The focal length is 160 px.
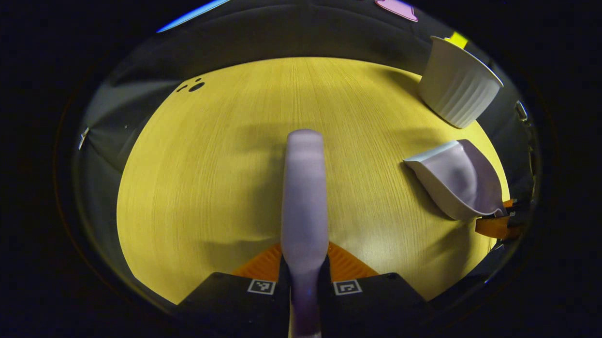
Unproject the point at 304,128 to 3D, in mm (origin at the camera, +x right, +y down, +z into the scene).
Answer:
(6, -70, 224)

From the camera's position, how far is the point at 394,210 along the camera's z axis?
0.16 m

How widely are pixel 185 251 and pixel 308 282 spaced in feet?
0.57

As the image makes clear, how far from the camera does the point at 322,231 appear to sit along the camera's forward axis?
0.345ft

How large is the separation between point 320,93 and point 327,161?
0.17m

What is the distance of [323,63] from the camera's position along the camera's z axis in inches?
13.96

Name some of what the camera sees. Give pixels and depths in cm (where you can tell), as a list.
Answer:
- dustpan (458, 179)
- small lilac broom (304, 189): 11.9 cm
- yellow desktop (211, 165): 19.7 cm
- garbage bin (455, 85)

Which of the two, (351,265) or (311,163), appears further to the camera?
(311,163)

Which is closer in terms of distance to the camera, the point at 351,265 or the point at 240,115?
the point at 351,265

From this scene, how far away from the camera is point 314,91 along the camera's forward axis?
27.4 centimetres

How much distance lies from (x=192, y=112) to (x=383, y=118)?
398 millimetres

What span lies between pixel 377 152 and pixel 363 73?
31.1 cm

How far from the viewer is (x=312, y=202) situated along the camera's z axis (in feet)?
0.38

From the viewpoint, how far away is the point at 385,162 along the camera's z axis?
19.4 cm

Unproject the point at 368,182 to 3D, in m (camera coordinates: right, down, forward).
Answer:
(0.086, 0.019, 0.182)

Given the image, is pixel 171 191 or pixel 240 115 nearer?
pixel 171 191

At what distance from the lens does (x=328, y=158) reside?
0.20 m

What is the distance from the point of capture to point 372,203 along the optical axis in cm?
16.8
